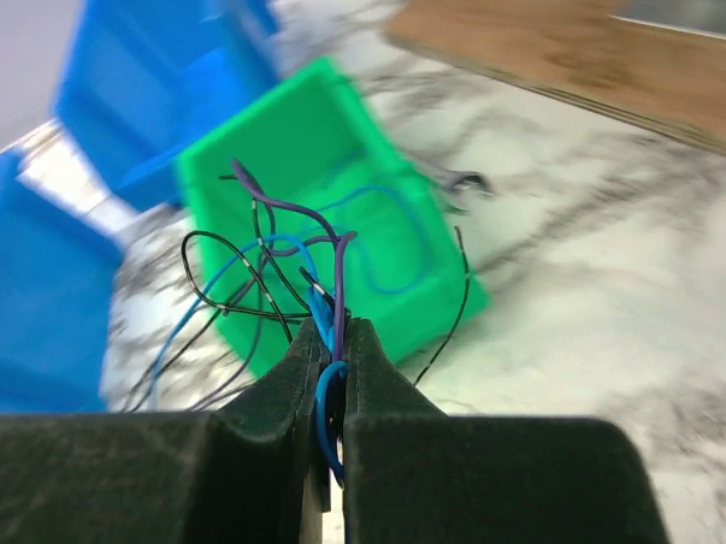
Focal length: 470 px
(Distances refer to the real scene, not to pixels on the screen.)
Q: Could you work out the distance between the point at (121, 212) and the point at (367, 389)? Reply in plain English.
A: The distance from the point at (121, 212) to the point at (367, 389) is 0.440 metres.
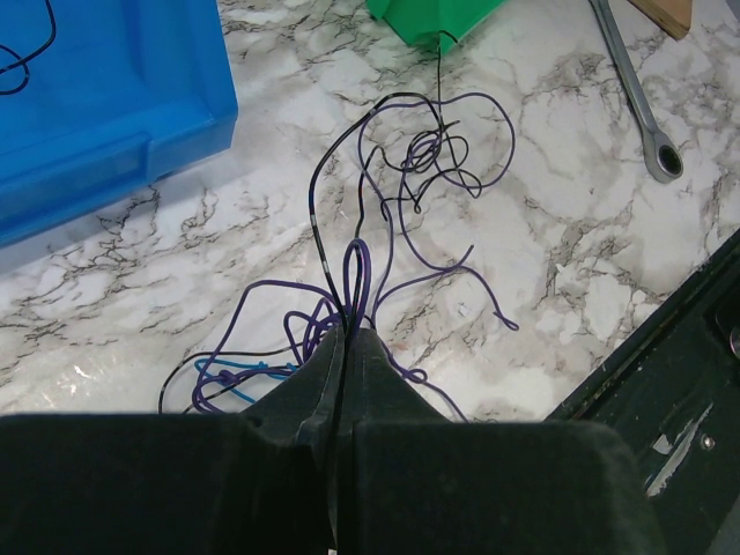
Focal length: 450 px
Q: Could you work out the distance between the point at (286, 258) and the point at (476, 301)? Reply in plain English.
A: The distance from the point at (286, 258) to the point at (476, 301) is 0.124 metres.
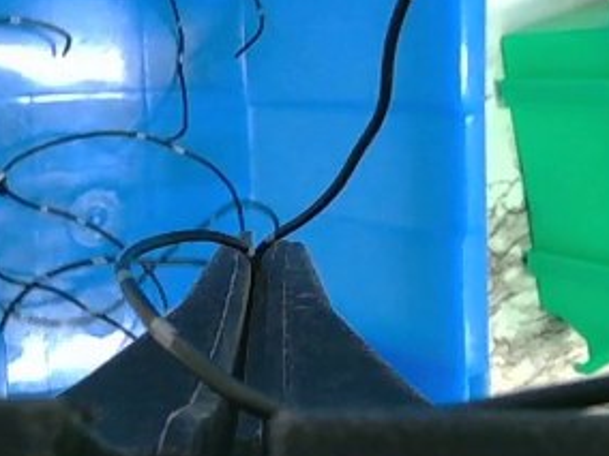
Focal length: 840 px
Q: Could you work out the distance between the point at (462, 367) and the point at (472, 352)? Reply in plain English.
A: The distance from the point at (462, 367) to the point at (472, 352) is 0.005 metres.
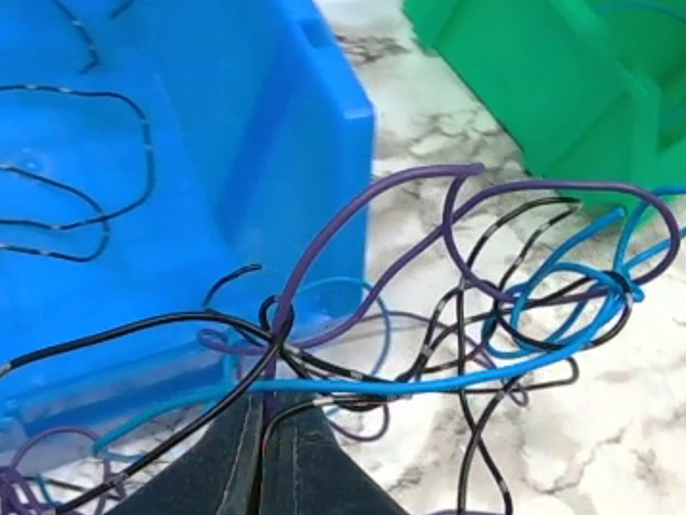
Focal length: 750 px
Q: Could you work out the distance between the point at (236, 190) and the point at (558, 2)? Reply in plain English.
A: The distance from the point at (236, 190) to the point at (558, 2) is 0.163 metres.
